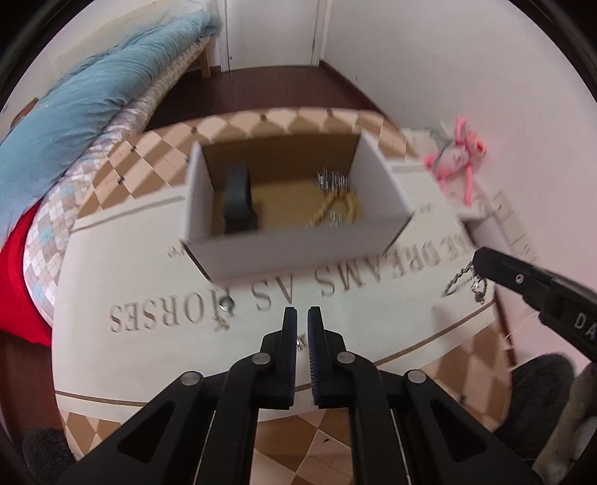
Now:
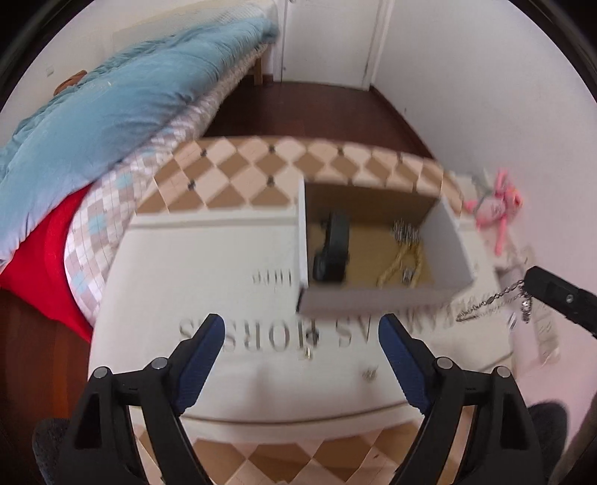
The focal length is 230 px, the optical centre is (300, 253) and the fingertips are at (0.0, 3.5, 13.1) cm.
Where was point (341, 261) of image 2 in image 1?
[243, 215]
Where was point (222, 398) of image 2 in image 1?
[142, 380]
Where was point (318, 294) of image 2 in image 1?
[205, 247]
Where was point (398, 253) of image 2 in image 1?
[322, 201]
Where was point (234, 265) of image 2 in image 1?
[153, 244]
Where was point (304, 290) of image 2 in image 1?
[187, 246]
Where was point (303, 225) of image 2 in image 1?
[191, 185]
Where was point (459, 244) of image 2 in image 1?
[387, 176]
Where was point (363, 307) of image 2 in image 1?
[279, 265]
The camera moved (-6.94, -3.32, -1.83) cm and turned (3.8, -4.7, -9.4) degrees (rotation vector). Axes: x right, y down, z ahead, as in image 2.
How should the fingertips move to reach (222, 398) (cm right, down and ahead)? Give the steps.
In image 1: (142, 380)
Lens distortion: too large to triangulate
Estimated depth: about 17.5 cm
Right of the camera: about -7.3 cm
Down from the camera: about 13.6 cm
From the fingertips = (right, down, depth) - fingertips = (-7.3, 13.6, 17.5) - (0.0, 3.5, 13.1) = (-7.3, 10.1, 4.4) cm
Between the fingers? no
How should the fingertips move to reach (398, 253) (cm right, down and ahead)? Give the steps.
In image 1: (322, 201)
Lens distortion: too large to triangulate
Estimated depth: about 27.3 cm
Right of the camera: about 12.5 cm
Down from the camera: about -0.1 cm
From the fingertips = (right, down, depth) - fingertips = (12.5, -0.1, 27.3) - (0.0, 3.5, 13.1) = (12.5, -3.6, 14.2) cm
Between the fingers? no
